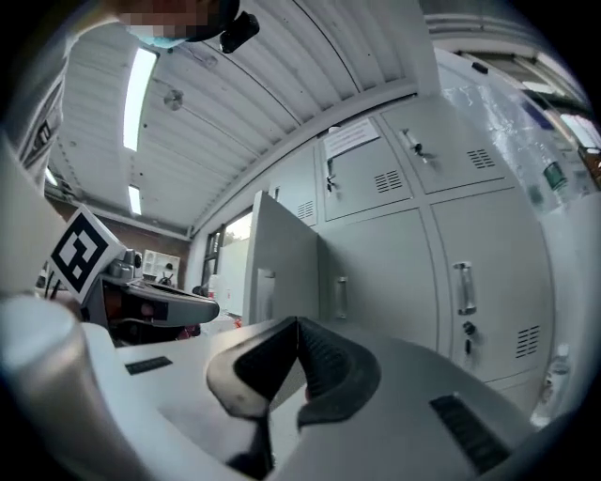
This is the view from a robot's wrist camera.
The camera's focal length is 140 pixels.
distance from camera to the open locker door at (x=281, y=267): 27.0 cm
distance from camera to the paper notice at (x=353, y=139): 44.3 cm
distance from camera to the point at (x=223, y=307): 140.0 cm
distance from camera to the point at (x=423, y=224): 26.2 cm
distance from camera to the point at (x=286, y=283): 27.7 cm
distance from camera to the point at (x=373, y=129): 40.0 cm
